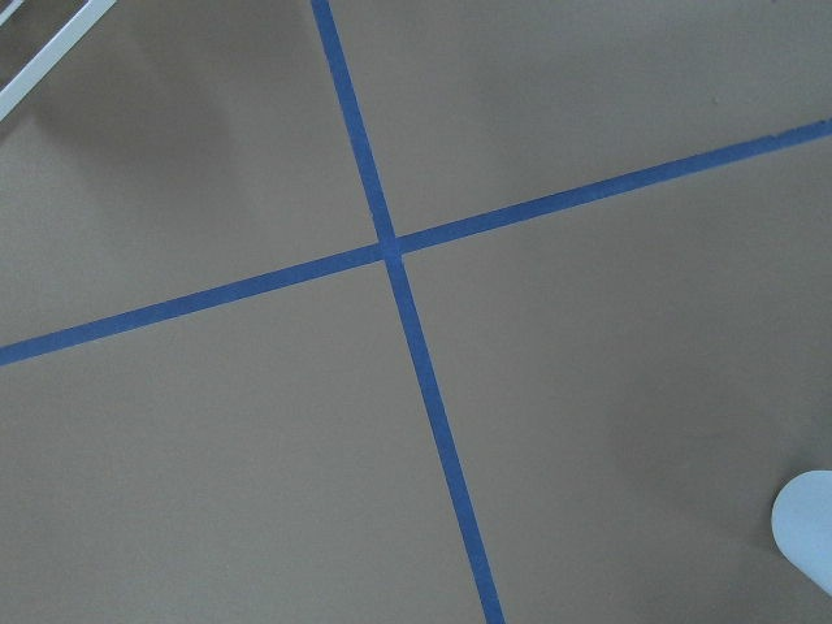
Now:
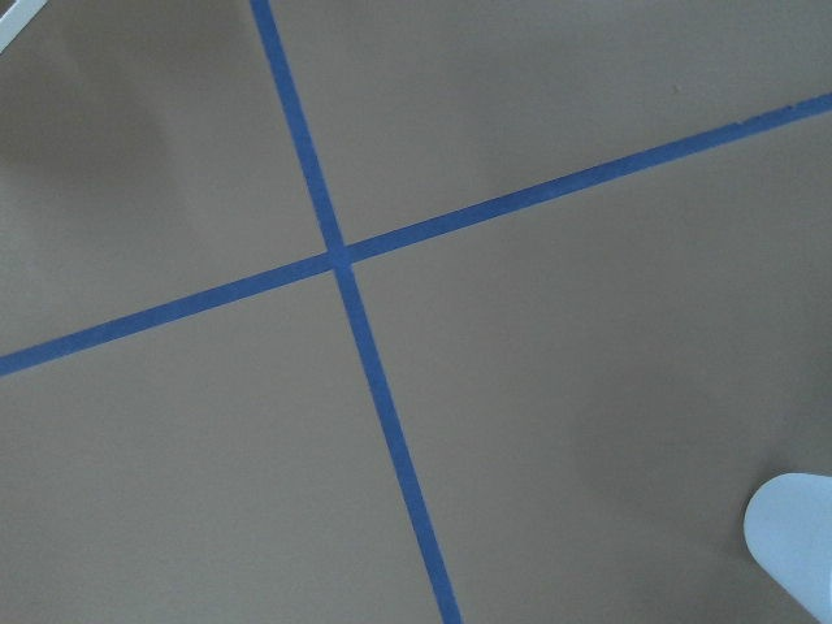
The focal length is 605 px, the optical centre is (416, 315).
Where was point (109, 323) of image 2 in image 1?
[170, 302]
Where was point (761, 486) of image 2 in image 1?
[789, 481]
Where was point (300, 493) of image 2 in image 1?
[346, 472]
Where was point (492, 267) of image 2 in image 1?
[535, 262]
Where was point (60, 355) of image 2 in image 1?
[122, 331]
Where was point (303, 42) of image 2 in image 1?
[364, 44]
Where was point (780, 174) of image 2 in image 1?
[812, 184]
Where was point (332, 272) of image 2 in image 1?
[383, 262]
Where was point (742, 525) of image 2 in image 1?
[770, 517]
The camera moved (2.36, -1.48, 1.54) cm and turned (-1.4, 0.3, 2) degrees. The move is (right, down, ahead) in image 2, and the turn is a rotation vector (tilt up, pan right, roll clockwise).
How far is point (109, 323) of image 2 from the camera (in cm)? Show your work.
In image 1: (170, 302)
Lens distortion: small
Corrected for the turn = (170, 302) rotated by (1.4, -0.3, -2) degrees = (166, 296)
Disparity in x = 166 − 109 = 57 px
Pixels from centre = 166 − 416 = -250 px
Depth = (focal length × move right − pixels from centre × move ahead) ÷ disparity = (605 × 2.36 − (-250) × 1.54) ÷ 57 = (1427.8 − (-385)) ÷ 57 = 1812.8 ÷ 57 = 31.8 cm
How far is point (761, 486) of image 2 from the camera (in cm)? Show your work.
In image 1: (789, 481)
Lens distortion: small
Corrected for the turn = (789, 481) rotated by (1.4, -0.3, -2) degrees = (788, 452)
Disparity in y = 452 − 486 = -34 px
Pixels from centre = 452 − 315 = 137 px
Depth = (focal length × move down − pixels from centre × move ahead) ÷ disparity = (605 × (-1.48) − 137 × 1.54) ÷ (-34) = (-895.4 − 210.98) ÷ (-34) = -1106.38 ÷ (-34) = 32.5 cm
